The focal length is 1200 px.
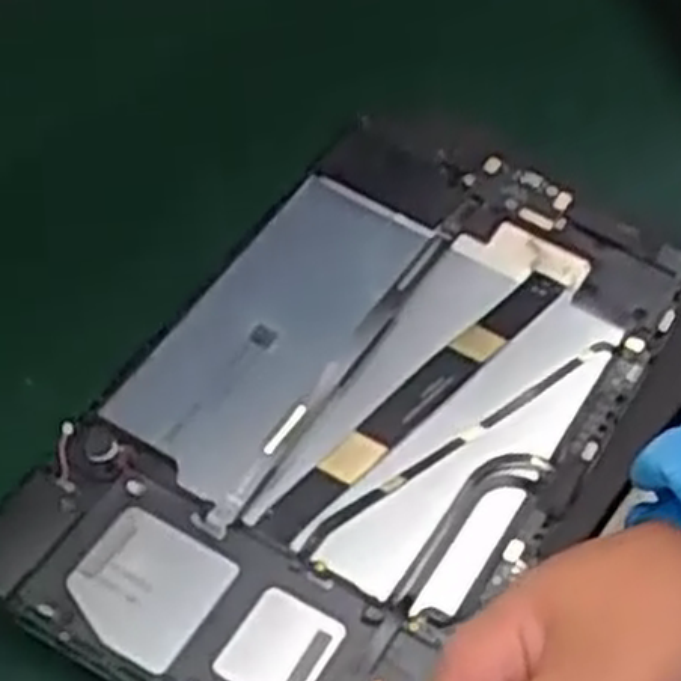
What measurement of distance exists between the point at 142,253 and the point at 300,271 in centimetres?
26.4

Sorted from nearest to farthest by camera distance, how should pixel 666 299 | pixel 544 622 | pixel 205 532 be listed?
pixel 544 622
pixel 205 532
pixel 666 299

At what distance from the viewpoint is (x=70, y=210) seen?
25.33 inches

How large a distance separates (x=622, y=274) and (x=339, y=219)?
0.107 m

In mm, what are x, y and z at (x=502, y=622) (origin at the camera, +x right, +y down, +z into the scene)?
(45, 79, 327)

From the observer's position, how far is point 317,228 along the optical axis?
0.445 metres

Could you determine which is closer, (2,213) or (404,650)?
(404,650)

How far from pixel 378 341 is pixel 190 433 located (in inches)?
2.80

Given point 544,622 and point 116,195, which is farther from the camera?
point 116,195

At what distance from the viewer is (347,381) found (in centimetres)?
40.4

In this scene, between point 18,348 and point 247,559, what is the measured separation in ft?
1.213

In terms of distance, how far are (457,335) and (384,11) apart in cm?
30.4

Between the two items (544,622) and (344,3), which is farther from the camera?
(344,3)

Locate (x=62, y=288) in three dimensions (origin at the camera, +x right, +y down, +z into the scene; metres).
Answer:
(-0.151, -0.028, 0.683)

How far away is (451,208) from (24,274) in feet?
0.966

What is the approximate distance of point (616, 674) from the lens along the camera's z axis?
1.003ft

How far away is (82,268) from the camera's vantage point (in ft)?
2.220

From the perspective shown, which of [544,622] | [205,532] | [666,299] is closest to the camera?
[544,622]

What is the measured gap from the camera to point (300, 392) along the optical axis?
1.325ft

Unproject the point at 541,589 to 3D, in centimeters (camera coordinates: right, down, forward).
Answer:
(5.6, 7.0, 32.8)

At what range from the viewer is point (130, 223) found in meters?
0.661

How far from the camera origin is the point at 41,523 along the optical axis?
373 mm

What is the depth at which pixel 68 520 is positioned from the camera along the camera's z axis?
372 mm
